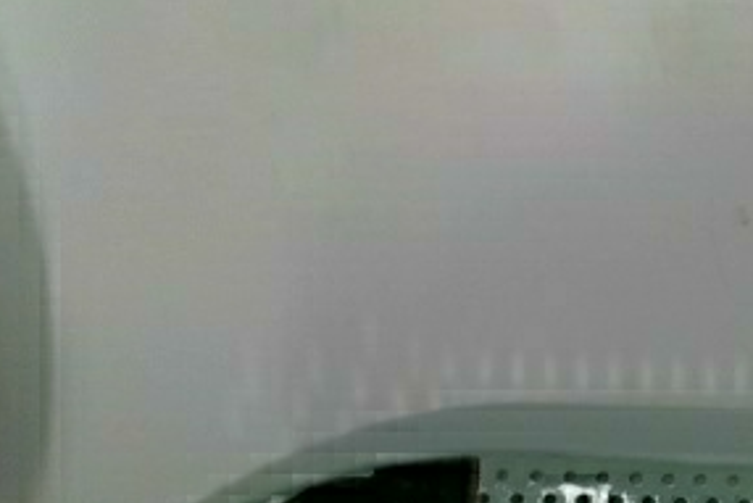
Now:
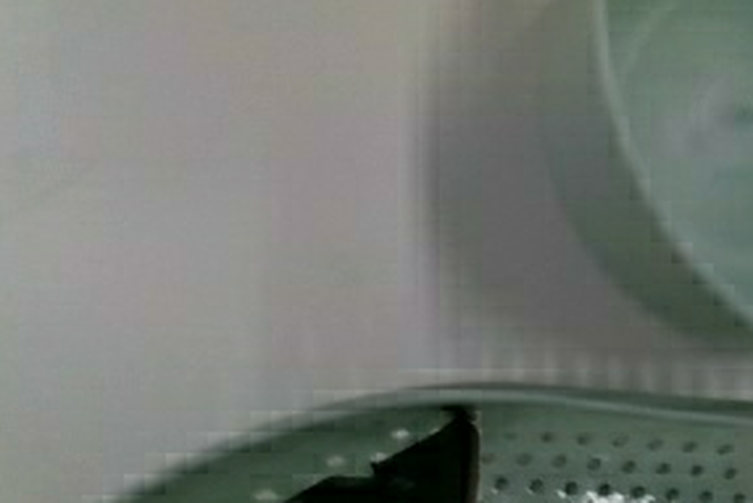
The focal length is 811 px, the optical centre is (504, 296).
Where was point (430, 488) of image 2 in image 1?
on the gripper
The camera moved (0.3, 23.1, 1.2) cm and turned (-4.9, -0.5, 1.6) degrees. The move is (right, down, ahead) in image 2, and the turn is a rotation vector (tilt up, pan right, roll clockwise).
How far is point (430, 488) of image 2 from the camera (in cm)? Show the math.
In image 1: it moves with the camera, so can't triangulate
Depth by eye ≈ 12.6 cm
